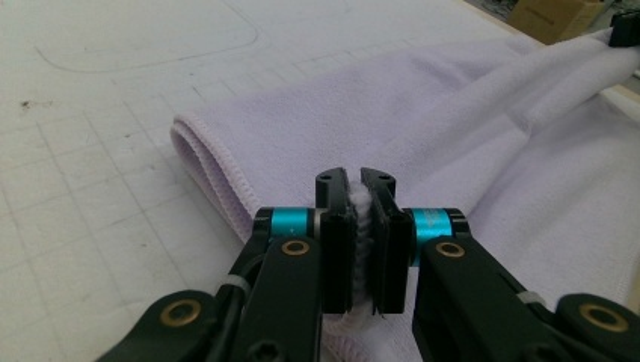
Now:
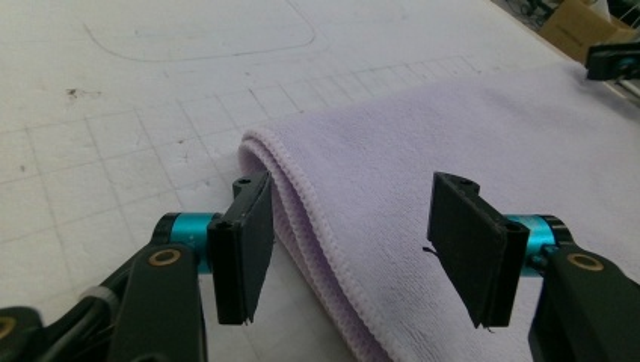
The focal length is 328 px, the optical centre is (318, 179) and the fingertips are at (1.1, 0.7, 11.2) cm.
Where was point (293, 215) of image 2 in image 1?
[214, 180]
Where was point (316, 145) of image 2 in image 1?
[238, 121]
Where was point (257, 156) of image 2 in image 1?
[181, 135]
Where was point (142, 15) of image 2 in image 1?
[91, 34]
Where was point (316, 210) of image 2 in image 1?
[233, 173]
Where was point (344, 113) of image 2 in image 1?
[270, 94]
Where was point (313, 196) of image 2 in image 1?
[231, 162]
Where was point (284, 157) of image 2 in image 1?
[204, 133]
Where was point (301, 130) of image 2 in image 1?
[223, 110]
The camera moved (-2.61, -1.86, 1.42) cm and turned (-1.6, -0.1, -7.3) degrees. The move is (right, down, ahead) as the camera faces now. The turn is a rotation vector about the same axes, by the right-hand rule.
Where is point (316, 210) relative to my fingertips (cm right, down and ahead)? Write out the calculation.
Match in image 1: (233, 173)
Lens distortion: small
With the camera's turn undone = (233, 173) rotated by (1.6, 0.1, 7.3) degrees = (236, 153)
Shift in x = 236 - 316 = -80 px
Pixels from centre = 236 - 318 = -82 px
Depth = (focal length * move right - pixels from centre * move ahead) / shift = (328 * (-2.61) - (-82) * 1.42) / (-80) = (-856.08 - (-116.44)) / (-80) = -739.64 / (-80) = 9.2 cm
Right of the camera = (x - centre x) * depth / focal length = (316 - 318) * 9.2 / 328 = -0.1 cm
Down from the camera = (y - centre y) * depth / focal length = (210 - 179) * 9.2 / 328 = 0.9 cm
Offset = (right, down, depth) - fingertips = (-0.1, 0.9, 9.2) - (1.1, 0.7, 11.2) = (-1.2, 0.2, -2.0) cm
If I closed now, would that point be between the fingertips? yes
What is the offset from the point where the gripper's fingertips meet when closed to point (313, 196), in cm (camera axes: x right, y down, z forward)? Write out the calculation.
Match in image 1: (231, 162)
Lens distortion: small
With the camera's turn undone = (231, 162) rotated by (1.6, 0.1, 7.3) degrees = (235, 142)
Shift in x = 235 - 313 = -78 px
Pixels from centre = 235 - 318 = -83 px
Depth = (focal length * move right - pixels from centre * move ahead) / shift = (328 * (-2.61) - (-83) * 1.42) / (-78) = (-856.08 - (-117.86)) / (-78) = -738.22 / (-78) = 9.5 cm
Right of the camera = (x - centre x) * depth / focal length = (313 - 318) * 9.5 / 328 = -0.1 cm
Down from the camera = (y - centre y) * depth / focal length = (196 - 179) * 9.5 / 328 = 0.5 cm
Offset = (right, down, depth) - fingertips = (-0.1, 0.5, 9.5) - (1.1, 0.7, 11.2) = (-1.2, -0.2, -1.7) cm
If I closed now, would that point be between the fingertips? yes
